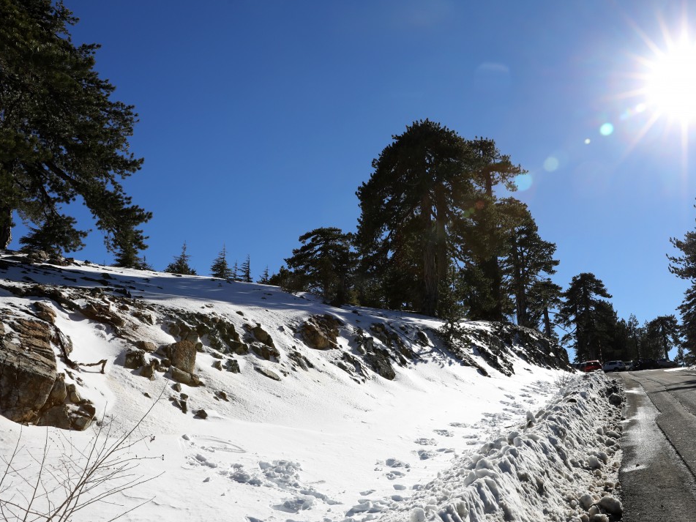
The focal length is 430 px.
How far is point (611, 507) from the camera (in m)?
4.773
